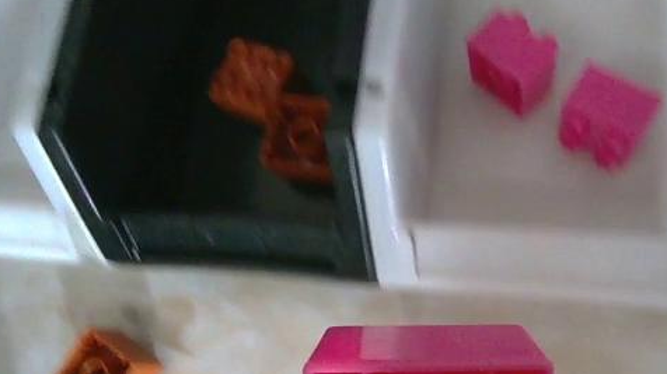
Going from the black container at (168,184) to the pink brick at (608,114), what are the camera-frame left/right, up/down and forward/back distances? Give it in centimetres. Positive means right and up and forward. [18.6, 2.1, -5.1]
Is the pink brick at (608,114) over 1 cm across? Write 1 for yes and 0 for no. 1
